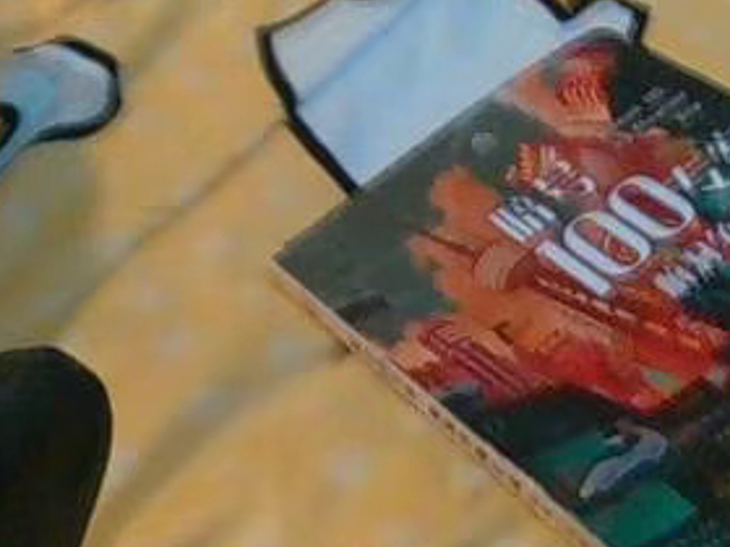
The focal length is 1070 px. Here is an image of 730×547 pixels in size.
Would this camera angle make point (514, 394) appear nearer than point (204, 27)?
Yes

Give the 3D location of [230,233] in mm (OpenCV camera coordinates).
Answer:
(-40, -12, 325)

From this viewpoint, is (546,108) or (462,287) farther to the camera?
(546,108)

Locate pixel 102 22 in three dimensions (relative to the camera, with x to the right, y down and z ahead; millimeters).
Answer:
(-100, -95, 412)

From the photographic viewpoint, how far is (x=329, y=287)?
303mm

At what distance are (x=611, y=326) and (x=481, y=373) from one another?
0.037 metres

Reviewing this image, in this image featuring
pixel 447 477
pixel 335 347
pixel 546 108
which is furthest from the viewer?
pixel 546 108

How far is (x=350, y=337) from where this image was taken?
11.41 inches

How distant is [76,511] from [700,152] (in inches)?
10.30

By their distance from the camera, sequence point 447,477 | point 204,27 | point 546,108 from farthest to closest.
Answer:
point 204,27
point 546,108
point 447,477

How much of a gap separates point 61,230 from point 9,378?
0.251 metres

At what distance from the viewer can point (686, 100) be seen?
33.4 centimetres

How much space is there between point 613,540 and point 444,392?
57 millimetres

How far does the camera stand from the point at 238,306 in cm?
30.3

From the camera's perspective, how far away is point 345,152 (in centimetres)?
34.5

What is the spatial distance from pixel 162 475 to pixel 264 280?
7.1cm

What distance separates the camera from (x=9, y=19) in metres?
0.423

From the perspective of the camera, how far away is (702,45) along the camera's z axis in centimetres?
36.1

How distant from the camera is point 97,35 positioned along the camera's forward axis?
0.404 metres

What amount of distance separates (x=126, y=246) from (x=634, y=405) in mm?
157

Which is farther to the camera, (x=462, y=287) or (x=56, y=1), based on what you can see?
(x=56, y=1)

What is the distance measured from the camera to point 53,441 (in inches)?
3.46

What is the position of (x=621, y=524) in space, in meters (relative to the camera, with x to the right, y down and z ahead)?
(0.059, 0.059, 0.244)
